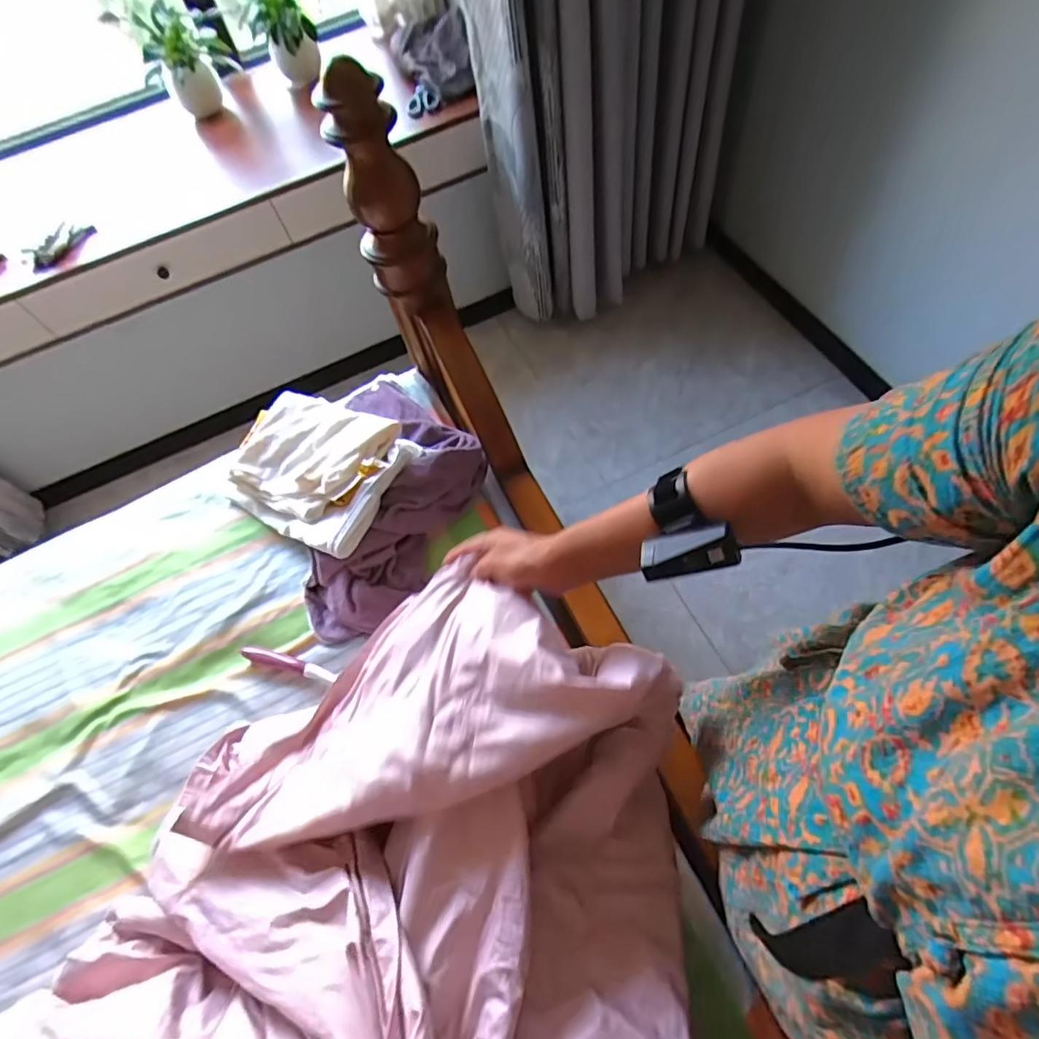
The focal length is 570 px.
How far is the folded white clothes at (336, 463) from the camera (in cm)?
89.7
